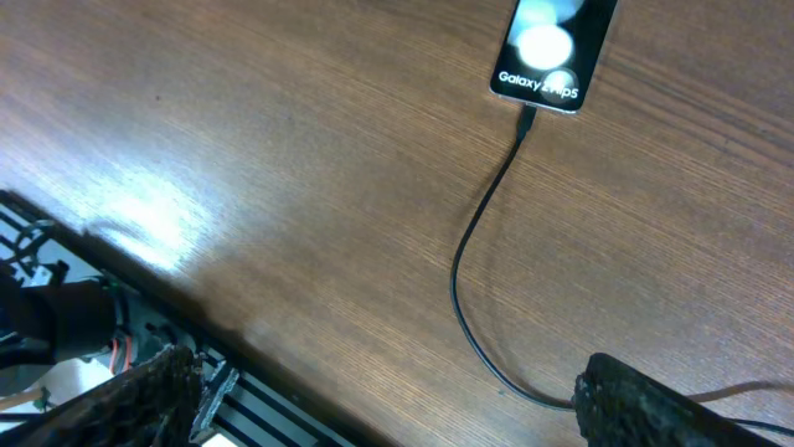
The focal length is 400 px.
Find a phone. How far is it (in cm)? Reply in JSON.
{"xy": [558, 29], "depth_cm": 30.4}
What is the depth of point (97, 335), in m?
0.324
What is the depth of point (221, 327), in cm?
36.1
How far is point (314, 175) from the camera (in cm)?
34.7
